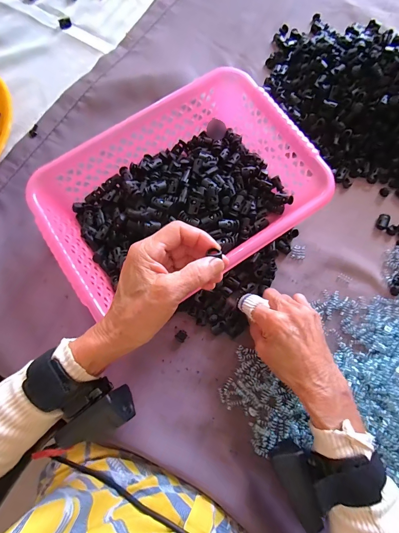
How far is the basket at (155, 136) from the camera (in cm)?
36.8
